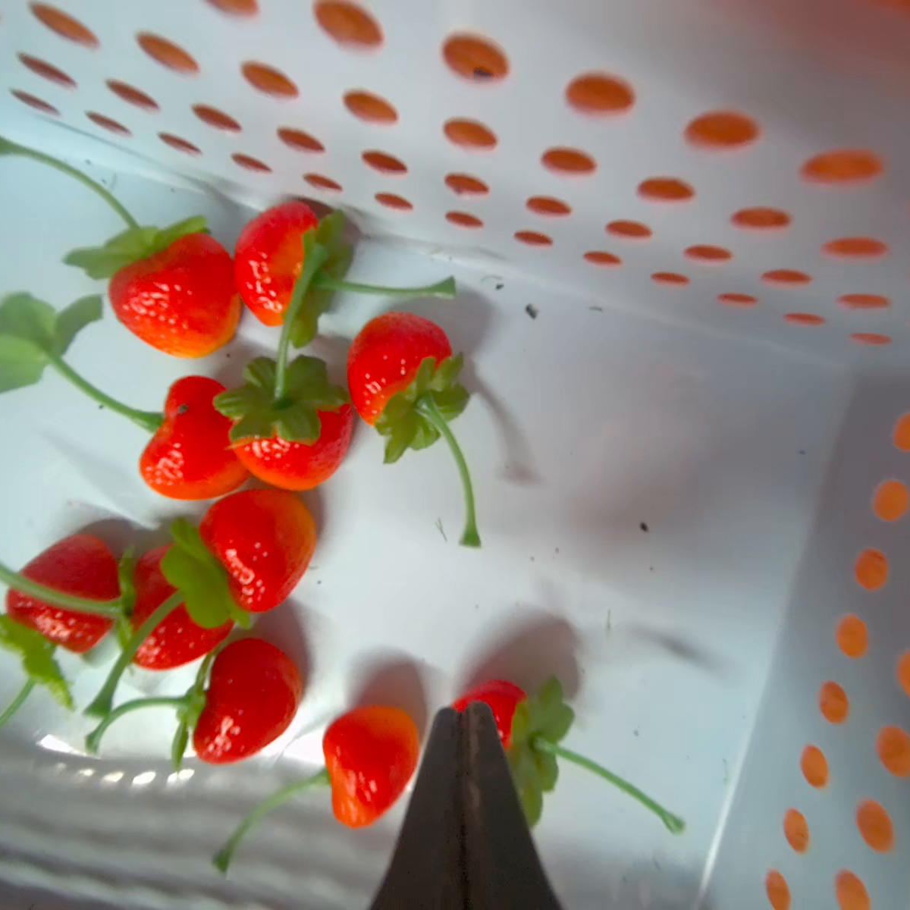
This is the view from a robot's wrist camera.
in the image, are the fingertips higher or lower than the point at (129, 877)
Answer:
Higher.
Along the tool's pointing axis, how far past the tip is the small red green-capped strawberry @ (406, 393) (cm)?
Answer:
Roughly 4.4 centimetres.
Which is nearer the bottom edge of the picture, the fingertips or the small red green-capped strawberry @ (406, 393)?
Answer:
The fingertips.
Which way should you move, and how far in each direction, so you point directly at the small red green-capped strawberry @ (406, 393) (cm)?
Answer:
Left by 1.4 centimetres, up by 4.7 centimetres.
